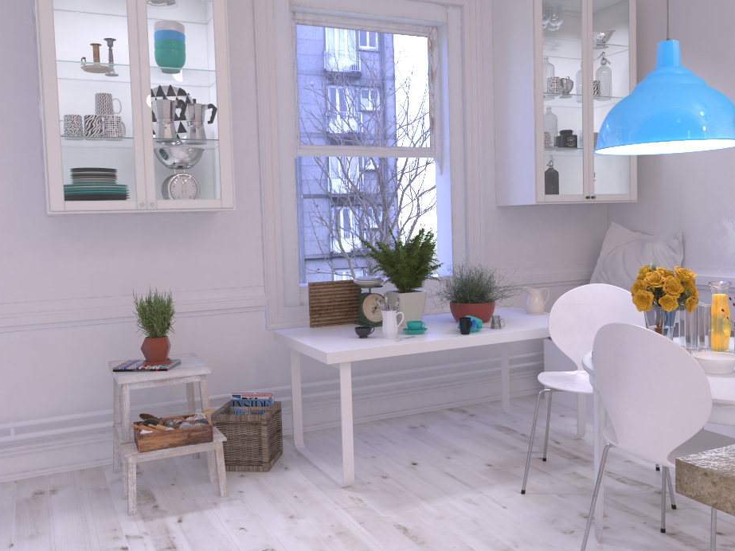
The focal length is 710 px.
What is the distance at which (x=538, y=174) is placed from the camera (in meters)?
4.15

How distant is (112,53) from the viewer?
3113 mm

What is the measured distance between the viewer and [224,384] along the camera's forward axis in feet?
12.5

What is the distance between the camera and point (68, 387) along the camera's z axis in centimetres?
348

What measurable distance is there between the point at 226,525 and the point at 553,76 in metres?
3.06

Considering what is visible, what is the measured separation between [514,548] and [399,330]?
1262mm

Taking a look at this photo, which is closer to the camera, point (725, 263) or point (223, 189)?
point (223, 189)

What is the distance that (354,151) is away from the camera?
4.21m

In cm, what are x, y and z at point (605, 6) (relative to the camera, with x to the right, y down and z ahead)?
(146, -165, 430)

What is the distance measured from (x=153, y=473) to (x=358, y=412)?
125 cm

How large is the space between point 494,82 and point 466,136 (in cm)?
40

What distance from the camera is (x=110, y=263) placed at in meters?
3.53

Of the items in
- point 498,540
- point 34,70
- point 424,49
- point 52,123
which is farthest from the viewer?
point 424,49

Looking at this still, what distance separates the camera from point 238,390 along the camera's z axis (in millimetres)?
3850

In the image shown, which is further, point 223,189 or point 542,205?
point 542,205

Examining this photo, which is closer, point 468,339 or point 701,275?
point 468,339

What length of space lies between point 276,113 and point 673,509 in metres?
2.73

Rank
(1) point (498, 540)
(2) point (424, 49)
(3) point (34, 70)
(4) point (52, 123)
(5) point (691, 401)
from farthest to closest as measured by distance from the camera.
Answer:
(2) point (424, 49) → (3) point (34, 70) → (4) point (52, 123) → (1) point (498, 540) → (5) point (691, 401)

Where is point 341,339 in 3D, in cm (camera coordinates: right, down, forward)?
(-12, 30, 328)

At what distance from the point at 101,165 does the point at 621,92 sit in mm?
3114

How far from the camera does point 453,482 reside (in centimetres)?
313

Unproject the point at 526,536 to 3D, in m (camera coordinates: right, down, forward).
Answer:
(0.58, 0.95, 2.58)

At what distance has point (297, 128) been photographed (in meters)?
4.06
